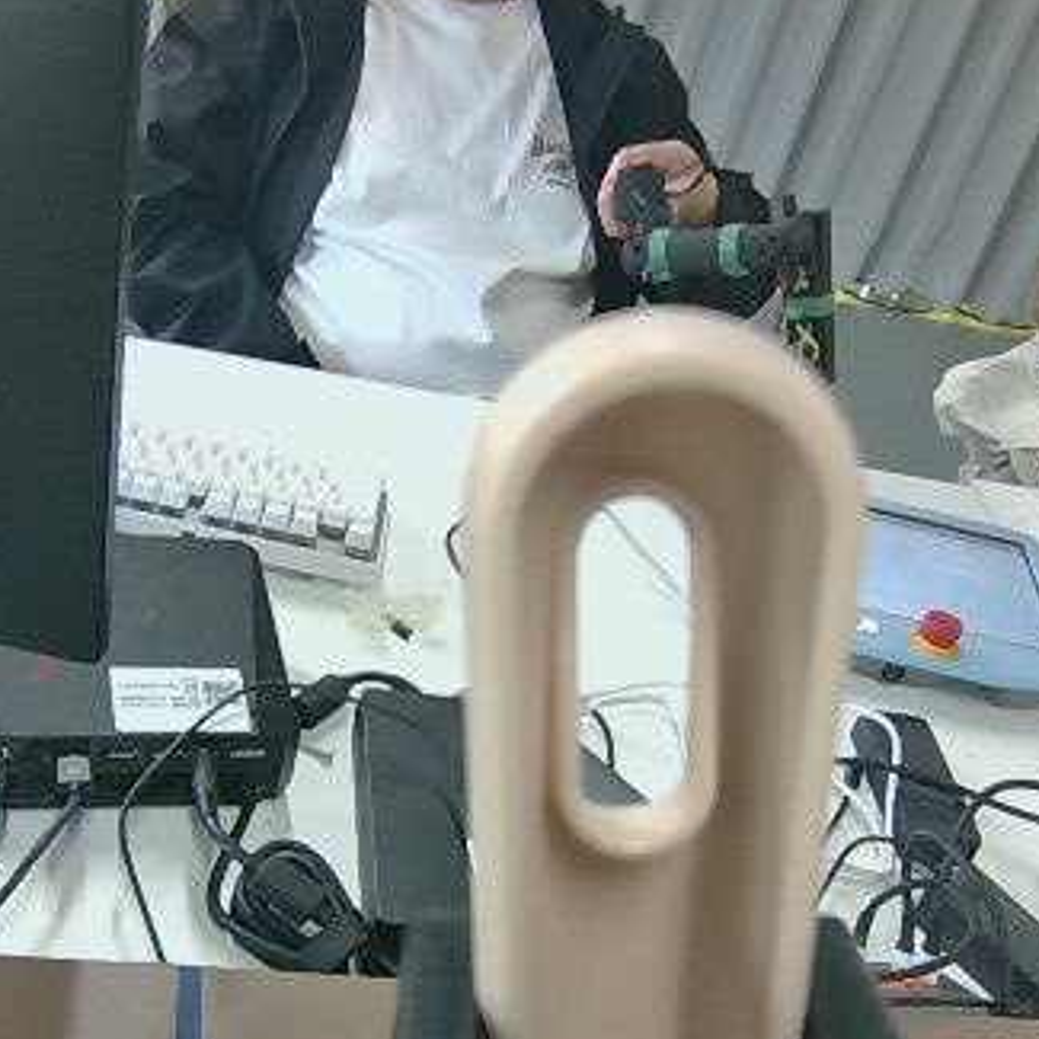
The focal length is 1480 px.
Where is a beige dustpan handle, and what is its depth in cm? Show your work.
Pixel: (644, 935)
Endpoints: (477, 879), (813, 879)
Size in the image = 813 - 477 = 336 px
Physical size ~ 3.0 cm
Distance from the camera = focal length * physical size / size in the image = 1480 * 3.0 / 336 = 13.2 cm
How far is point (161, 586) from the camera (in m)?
0.88
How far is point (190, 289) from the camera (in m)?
1.50
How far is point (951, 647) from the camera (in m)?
1.16
